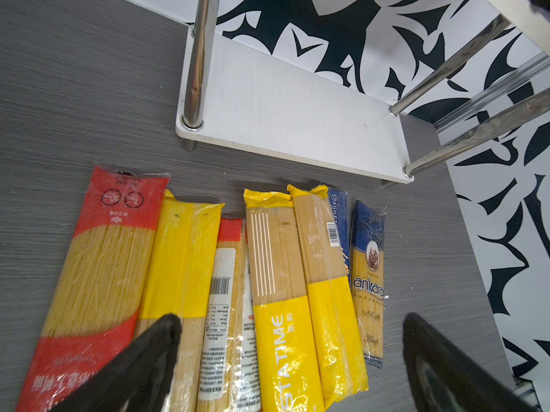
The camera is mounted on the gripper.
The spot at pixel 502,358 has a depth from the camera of 54.4 centimeters.
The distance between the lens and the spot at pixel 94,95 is 35.4 centimeters.
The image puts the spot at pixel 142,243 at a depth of 29.8 centimeters.
